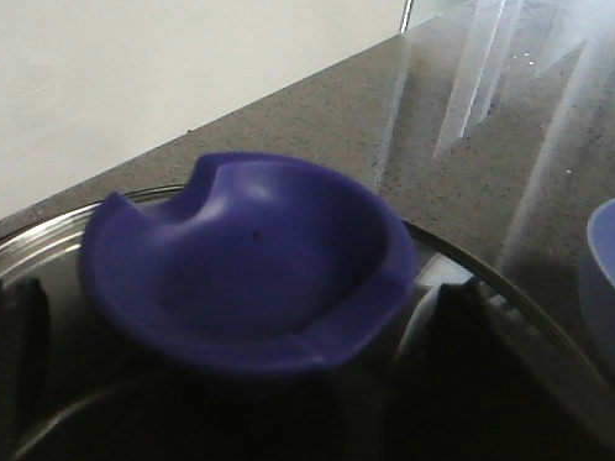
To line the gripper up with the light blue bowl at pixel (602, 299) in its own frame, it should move 17.9 cm to the right and 10.3 cm down.
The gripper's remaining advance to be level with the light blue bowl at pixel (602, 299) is 15.9 cm.
